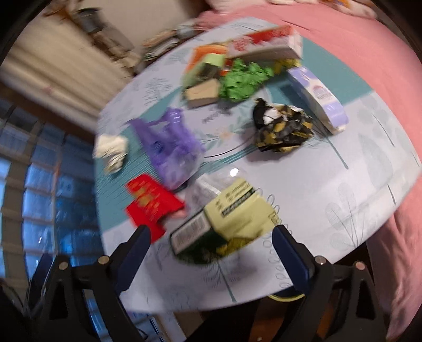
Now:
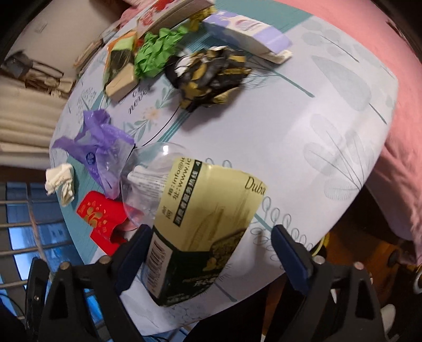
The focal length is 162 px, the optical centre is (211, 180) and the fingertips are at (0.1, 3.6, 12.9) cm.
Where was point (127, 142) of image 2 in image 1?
[202, 151]
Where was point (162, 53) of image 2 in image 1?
[247, 86]
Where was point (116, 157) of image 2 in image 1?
[194, 161]
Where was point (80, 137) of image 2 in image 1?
[153, 125]
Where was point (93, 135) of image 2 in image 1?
[171, 131]
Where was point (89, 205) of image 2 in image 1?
[141, 185]
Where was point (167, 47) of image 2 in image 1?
[253, 82]
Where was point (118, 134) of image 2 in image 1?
[194, 139]
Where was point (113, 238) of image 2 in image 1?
[157, 222]
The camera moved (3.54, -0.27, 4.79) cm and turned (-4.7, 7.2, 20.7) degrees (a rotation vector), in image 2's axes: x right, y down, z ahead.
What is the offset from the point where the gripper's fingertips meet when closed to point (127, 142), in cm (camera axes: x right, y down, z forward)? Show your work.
In image 1: (202, 151)
Lens distortion: too large to triangulate
Depth by eye ≈ 15.5 cm
Right of the camera ≈ -9.1 cm
Down from the camera ≈ -4.1 cm
Offset = (right, down, depth) − fingertips = (-9.1, -4.1, 15.5) − (0.1, 3.6, 12.9) = (-9.2, -7.7, 2.6) cm
Between the fingers? no
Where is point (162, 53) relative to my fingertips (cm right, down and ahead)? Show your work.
In image 1: (247, 86)
Lens distortion: too large to triangulate
Depth by eye ≈ 15.1 cm
Right of the camera ≈ -6.3 cm
Down from the camera ≈ -16.2 cm
Offset = (right, down, depth) − fingertips = (-6.3, -16.2, 15.1) − (0.1, 3.6, 12.9) = (-6.4, -19.8, 2.2) cm
Between the fingers? no
